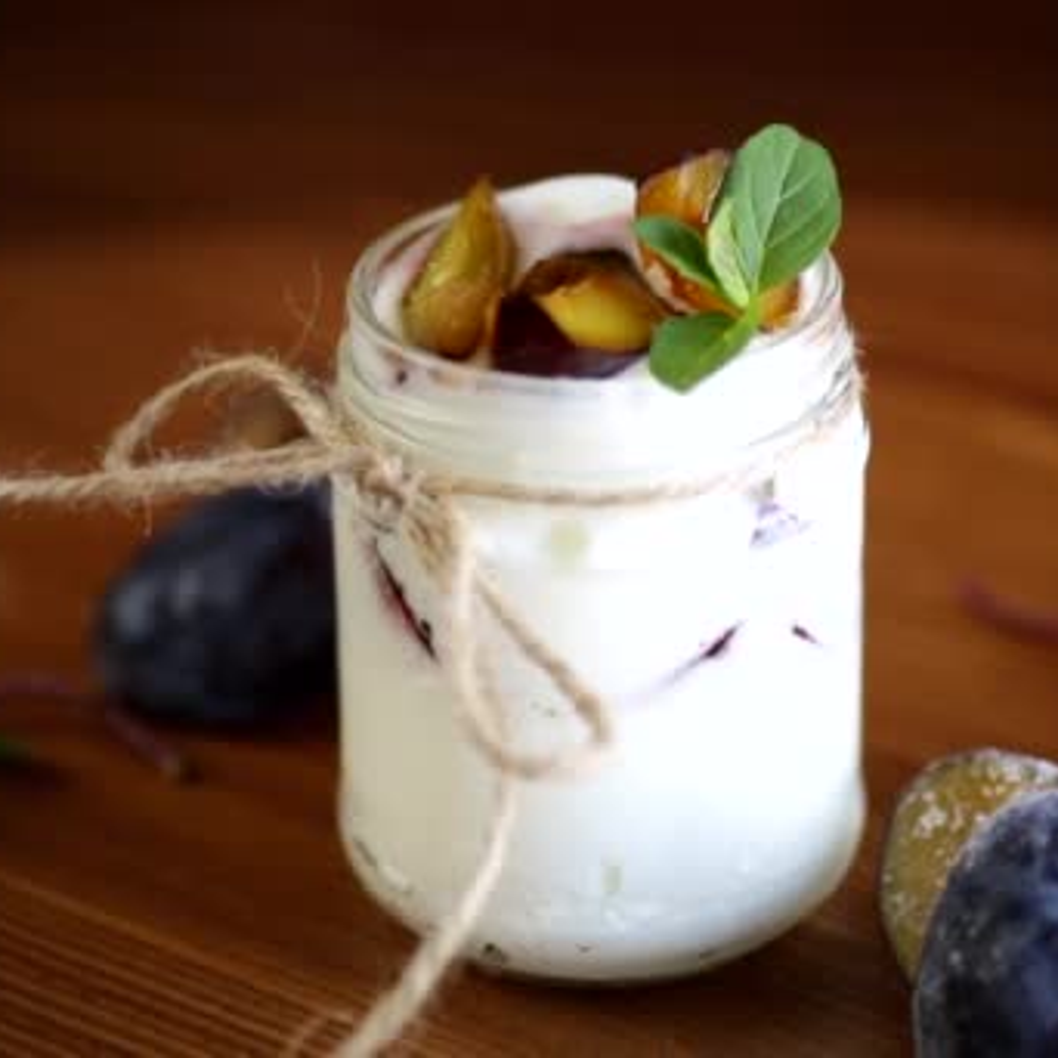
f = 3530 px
camera-nearest of the plum slice @ (462, 279) and the dark purple plum @ (224, 610) = the plum slice
length (the mint sprig @ (744, 249)) = 3 cm
the glass mason jar @ (626, 623) longest visible dimension = 10 cm
the glass mason jar @ (626, 623) grasp width = 7 cm
the sugar-coated plum half @ (948, 833) → the mint sprig @ (744, 249) length = 8 cm
grip width for the dark purple plum @ (224, 610) = 3 cm
width across the mint sprig @ (744, 249) = 2 cm
